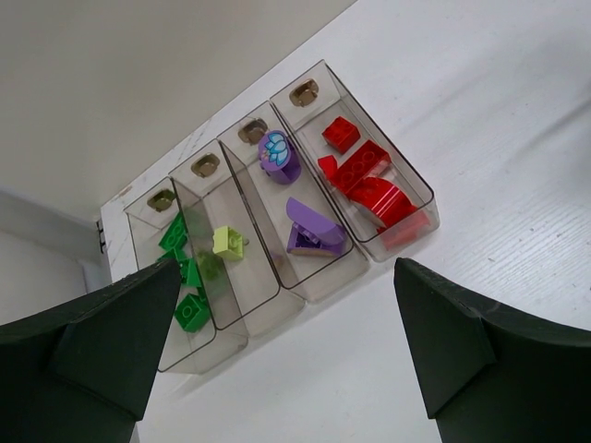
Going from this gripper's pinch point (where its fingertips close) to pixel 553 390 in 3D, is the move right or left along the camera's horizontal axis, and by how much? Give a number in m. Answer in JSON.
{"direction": "right", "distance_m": 0.047}

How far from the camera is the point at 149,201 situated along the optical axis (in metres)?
0.476

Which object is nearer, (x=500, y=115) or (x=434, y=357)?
(x=434, y=357)

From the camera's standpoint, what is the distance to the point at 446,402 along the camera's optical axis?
0.098m

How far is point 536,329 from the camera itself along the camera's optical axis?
7.4 cm

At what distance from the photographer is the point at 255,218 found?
383mm

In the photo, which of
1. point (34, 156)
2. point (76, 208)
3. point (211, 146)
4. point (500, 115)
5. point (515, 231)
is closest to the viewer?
point (515, 231)

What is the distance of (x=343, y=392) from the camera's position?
1.081 ft

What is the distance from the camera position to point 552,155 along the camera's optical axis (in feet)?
1.084

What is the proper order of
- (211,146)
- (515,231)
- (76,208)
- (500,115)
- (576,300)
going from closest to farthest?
(576,300), (515,231), (500,115), (211,146), (76,208)

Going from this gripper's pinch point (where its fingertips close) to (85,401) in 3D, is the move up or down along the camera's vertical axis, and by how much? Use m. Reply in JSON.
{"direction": "down", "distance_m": 0.026}

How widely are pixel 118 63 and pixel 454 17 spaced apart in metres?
0.425

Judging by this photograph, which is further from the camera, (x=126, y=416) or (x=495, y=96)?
(x=495, y=96)

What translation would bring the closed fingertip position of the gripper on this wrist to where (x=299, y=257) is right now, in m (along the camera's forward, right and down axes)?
(0.254, 0.007, 0.018)

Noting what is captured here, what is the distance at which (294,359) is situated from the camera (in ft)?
1.187

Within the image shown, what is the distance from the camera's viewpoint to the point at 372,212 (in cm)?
33.3

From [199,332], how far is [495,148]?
377mm

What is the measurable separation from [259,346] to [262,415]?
6.6 cm

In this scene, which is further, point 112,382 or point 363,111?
point 363,111

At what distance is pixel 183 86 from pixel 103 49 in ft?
0.355

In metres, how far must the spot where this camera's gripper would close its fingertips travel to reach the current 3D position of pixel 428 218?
0.216

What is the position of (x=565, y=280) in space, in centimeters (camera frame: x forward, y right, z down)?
(29.0, 21.7, 4.3)

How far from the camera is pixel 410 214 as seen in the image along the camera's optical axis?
1.007ft

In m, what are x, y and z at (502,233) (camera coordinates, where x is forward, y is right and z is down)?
(0.324, 0.185, 0.006)

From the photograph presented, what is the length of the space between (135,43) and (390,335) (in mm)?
453

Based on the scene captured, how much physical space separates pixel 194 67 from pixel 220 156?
0.144 metres

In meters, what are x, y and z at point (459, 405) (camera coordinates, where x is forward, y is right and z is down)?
(0.091, 0.041, 0.045)
